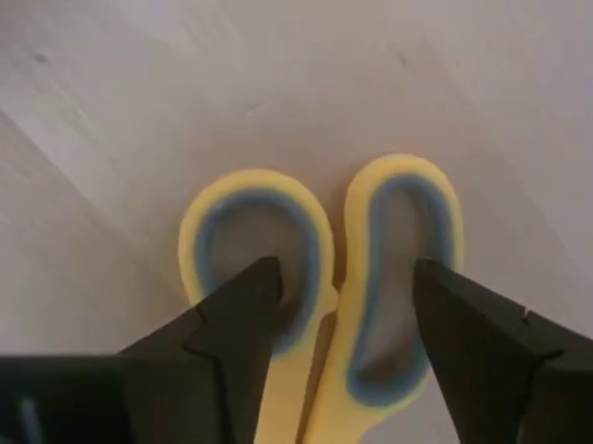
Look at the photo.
### How far do you reckon the surface at column 297, row 174 is from the surface at column 87, row 201?
Roughly 5.1 centimetres

### Please compute the straight-line distance between the surface at column 262, row 300 and the surface at column 434, row 386.
Roughly 6.0 centimetres

### I'd like the distance from the camera to the surface at column 87, row 201.
Roughly 9.8 centimetres

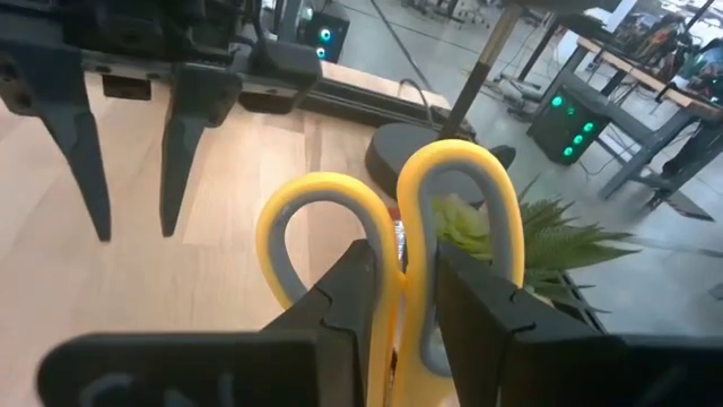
### How far do you reckon the surface at column 183, row 27 is from the surface at column 55, row 296?
Roughly 16.7 centimetres

### Please compute the straight-line distance between the surface at column 533, row 53 and the surface at column 305, row 29.
Roughly 257.8 centimetres

### I'd like the distance from the camera to the surface at column 305, row 29.
Roughly 233.1 centimetres

